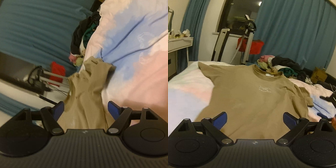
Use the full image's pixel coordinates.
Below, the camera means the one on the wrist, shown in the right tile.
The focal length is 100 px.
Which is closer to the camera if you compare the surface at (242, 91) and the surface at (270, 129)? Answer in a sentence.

Comparing the surface at (242, 91) with the surface at (270, 129), the nearer to the camera is the surface at (270, 129).

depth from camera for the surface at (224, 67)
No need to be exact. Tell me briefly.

The scene depth at the surface at (224, 67) is 54 cm.

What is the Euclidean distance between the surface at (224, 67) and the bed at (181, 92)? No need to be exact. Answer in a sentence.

The vector from the surface at (224, 67) to the bed at (181, 92) has a length of 29 cm.

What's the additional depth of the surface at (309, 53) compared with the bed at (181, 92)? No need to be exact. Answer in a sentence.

From the camera, the surface at (309, 53) is more distant than the bed at (181, 92) by 107 cm.

